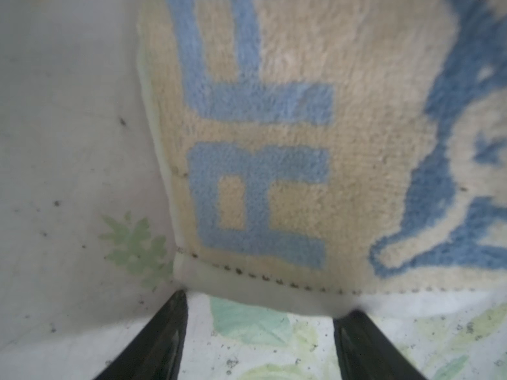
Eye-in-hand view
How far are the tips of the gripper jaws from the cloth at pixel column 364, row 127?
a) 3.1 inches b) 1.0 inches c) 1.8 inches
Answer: a)
